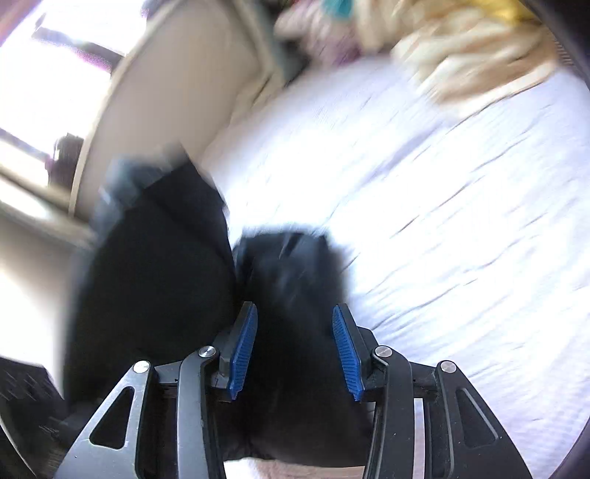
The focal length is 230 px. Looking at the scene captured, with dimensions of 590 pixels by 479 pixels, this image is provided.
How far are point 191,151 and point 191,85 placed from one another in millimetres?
293

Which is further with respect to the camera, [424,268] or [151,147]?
[151,147]

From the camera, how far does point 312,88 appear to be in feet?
1.427

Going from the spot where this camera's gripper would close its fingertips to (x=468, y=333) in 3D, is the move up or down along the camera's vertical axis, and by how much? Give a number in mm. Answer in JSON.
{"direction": "down", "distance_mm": 26}

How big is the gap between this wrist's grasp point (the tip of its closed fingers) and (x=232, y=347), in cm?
5.7

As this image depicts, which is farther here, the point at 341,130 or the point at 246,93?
the point at 246,93

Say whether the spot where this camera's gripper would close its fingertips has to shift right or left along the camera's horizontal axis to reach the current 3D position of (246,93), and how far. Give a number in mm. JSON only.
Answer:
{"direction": "left", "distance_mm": 160}

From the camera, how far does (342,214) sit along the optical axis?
0.264m

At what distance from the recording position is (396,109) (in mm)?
252

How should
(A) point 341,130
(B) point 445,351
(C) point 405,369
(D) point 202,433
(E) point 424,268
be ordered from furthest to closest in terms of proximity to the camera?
(A) point 341,130
(E) point 424,268
(B) point 445,351
(C) point 405,369
(D) point 202,433

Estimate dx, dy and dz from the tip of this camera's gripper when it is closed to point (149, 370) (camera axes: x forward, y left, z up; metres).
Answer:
(-0.070, 0.050, -0.003)

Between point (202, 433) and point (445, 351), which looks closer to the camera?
point (202, 433)

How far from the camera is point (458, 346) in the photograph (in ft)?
0.441

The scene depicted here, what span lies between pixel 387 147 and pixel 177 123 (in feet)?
2.698

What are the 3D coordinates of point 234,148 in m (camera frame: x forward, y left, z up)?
(0.620, 0.174, 0.311)

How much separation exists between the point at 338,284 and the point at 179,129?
874 millimetres

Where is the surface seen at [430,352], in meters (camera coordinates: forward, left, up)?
(0.149, -0.111, -0.081)

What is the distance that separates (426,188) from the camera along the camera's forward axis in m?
0.198

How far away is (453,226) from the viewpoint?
168mm

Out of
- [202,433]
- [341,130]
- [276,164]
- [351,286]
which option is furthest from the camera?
[276,164]

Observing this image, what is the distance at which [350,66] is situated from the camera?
36.4 centimetres

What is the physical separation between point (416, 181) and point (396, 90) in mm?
184

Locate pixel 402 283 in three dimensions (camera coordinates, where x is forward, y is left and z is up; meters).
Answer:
(0.188, -0.097, -0.027)

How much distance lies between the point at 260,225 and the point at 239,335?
30.5 cm

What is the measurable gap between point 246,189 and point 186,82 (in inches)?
22.92

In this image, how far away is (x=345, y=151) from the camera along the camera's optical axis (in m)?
0.292

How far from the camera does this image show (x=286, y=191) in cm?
35.3
